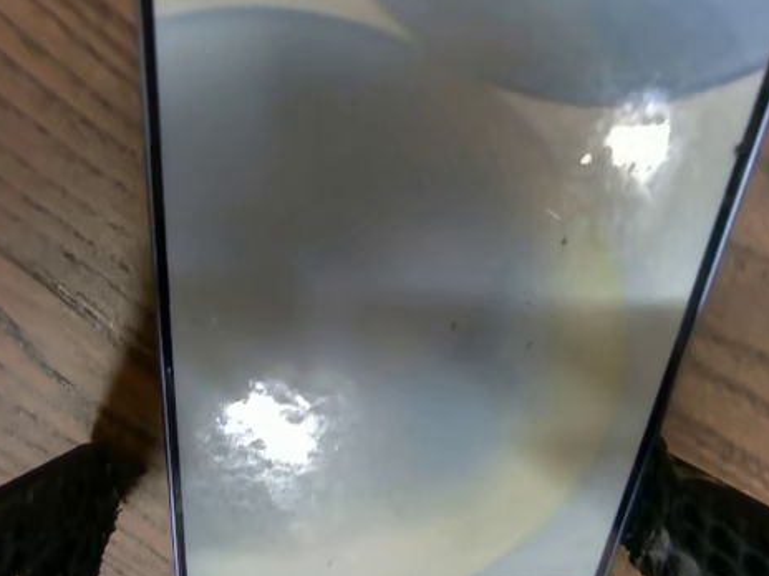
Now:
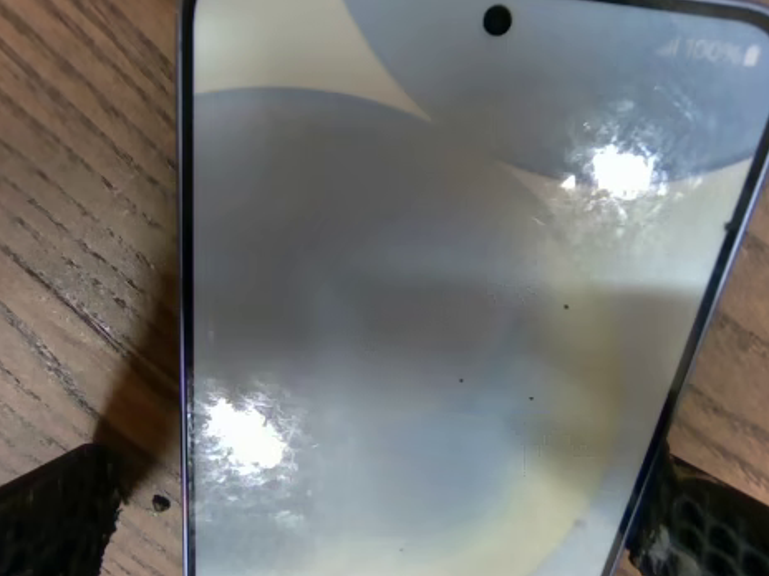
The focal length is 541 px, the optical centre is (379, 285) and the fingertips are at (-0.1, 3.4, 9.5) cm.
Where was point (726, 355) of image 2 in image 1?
[723, 277]
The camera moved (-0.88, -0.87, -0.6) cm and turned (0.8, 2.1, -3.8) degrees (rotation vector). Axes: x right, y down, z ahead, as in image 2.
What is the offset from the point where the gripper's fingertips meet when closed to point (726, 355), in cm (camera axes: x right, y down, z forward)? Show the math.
Match in image 1: (723, 277)
Lens distortion: small
Without the rotation = (723, 277) rotated by (-0.8, -2.1, 3.8) degrees = (695, 306)
Parallax in y = 306 − 355 = -49 px
Pixels from centre = 306 − 285 = 21 px
Depth = (focal length × move down − pixels from centre × move ahead) ÷ parallax = (541 × (-0.87) − 21 × (-0.6)) ÷ (-49) = (-470.67 − (-12.6)) ÷ (-49) = -458.07 ÷ (-49) = 9.3 cm
Right of the camera = (x − centre x) × depth ÷ focal length = (726 − 379) × 9.3 ÷ 541 = 6.0 cm
Down from the camera = (y − centre y) × depth ÷ focal length = (355 − 285) × 9.3 ÷ 541 = 1.2 cm
Offset = (right, down, depth) − fingertips = (6.0, 1.2, 9.3) − (-0.1, 3.4, 9.5) = (6.1, -2.2, -0.2) cm
Between the fingers? no
